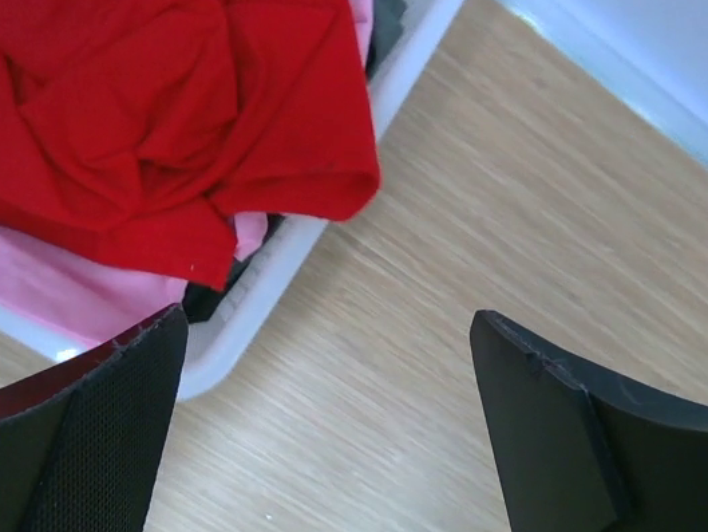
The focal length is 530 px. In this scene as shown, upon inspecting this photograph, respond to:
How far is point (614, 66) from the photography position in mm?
414

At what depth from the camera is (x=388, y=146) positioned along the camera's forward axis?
37.8 centimetres

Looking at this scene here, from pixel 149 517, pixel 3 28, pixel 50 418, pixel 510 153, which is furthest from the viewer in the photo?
pixel 510 153

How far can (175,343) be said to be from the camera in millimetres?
140

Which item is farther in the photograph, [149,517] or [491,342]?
[149,517]

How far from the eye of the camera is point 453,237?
0.39 meters

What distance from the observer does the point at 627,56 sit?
409 millimetres

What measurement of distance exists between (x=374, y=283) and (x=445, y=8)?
18.5 cm

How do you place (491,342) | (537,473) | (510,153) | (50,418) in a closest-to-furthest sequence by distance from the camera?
(50,418), (537,473), (491,342), (510,153)

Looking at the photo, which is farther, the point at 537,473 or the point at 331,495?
the point at 331,495

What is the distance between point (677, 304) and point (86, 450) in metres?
0.45

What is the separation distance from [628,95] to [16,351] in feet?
1.59

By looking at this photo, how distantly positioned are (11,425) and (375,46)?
0.27 metres

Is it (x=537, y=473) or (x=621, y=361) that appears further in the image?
(x=621, y=361)

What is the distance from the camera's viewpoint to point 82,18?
0.25 metres

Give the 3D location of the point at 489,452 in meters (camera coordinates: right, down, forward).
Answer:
(0.099, 0.137, 0.389)

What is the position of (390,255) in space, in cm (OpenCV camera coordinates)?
(2.6, -0.8, 37.8)

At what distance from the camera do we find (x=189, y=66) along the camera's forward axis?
25.4 centimetres

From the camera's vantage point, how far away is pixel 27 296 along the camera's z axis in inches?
9.61

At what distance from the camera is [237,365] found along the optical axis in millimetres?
358

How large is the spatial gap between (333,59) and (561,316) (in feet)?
0.85

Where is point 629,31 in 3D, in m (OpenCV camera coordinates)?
(0.205, -0.174, 0.386)

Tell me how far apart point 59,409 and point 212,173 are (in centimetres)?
20.0
